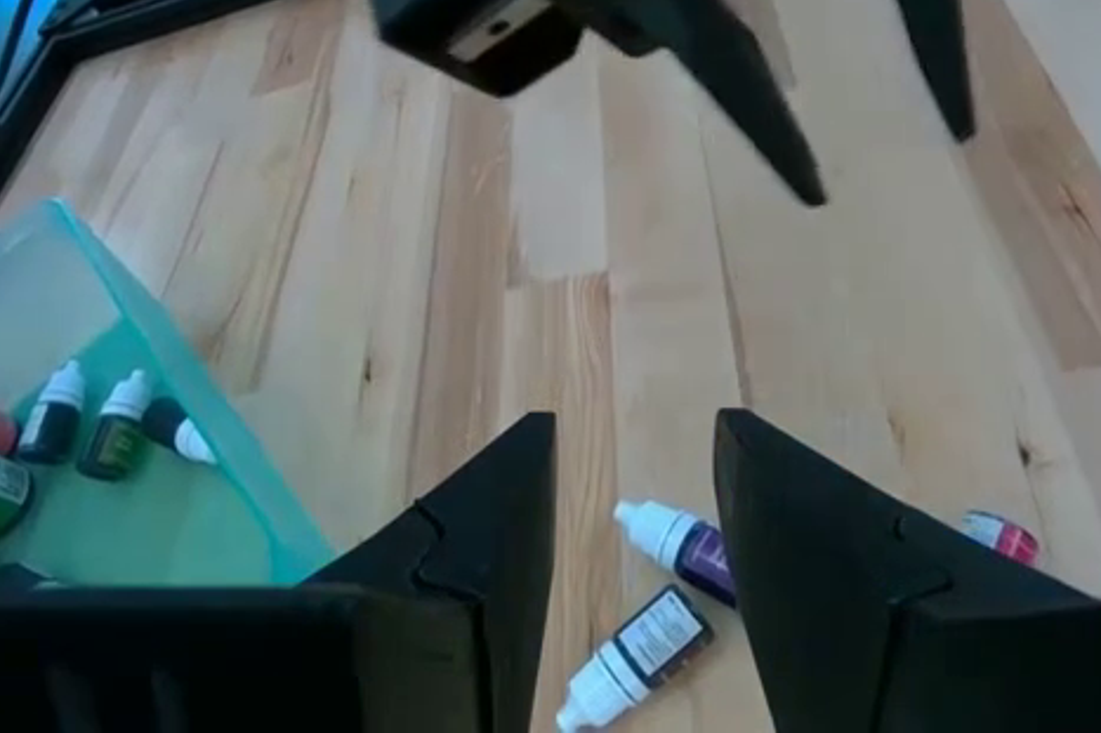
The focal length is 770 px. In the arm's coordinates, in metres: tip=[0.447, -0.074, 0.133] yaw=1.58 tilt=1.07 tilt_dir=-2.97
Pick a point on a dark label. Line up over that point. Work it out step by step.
Dark label: pixel (630, 649)
Going straight down, the gripper lands at: (745, 685)
Error right in the picture ≈ -0.028 m
Error up in the picture ≈ 0.007 m
Picture right, in the arm's axes = (cos(yaw), sin(yaw)) = (cos(1.58), sin(1.58)) = (-0.009, 1.000)
Picture up, in the arm's axes = (-sin(yaw), cos(yaw)) = (-1.000, -0.009)
Move = error right · picture right + error up · picture up = -0.028 · (-0.009, 1.000) + 0.007 · (-1.000, -0.009) = (-0.007, -0.028) m
Target = tip + move = (0.447, -0.074) + (-0.007, -0.028) = (0.440, -0.102) m
Distance to move = √((-0.007)² + (-0.028)²) = 0.029 m
Lined up to begin with (within 0.02 m)? 0.029 ≥ 0.02, so no
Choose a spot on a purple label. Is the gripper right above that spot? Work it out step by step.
Purple label: pixel (677, 547)
Going straight down, the gripper lands at: (745, 685)
Error right in the picture ≈ -0.013 m
Error up in the picture ≈ 0.033 m
Picture right, in the arm's axes = (cos(yaw), sin(yaw)) = (cos(1.58), sin(1.58)) = (-0.009, 1.000)
Picture up, in the arm's axes = (-sin(yaw), cos(yaw)) = (-1.000, -0.009)
Move = error right · picture right + error up · picture up = -0.013 · (-0.009, 1.000) + 0.033 · (-1.000, -0.009) = (-0.033, -0.013) m
Target = tip + move = (0.447, -0.074) + (-0.033, -0.013) = (0.414, -0.087) m
Distance to move = √((-0.033)² + (-0.013)²) = 0.035 m
Lined up (within 0.02 m)? 0.035 ≥ 0.02, so no
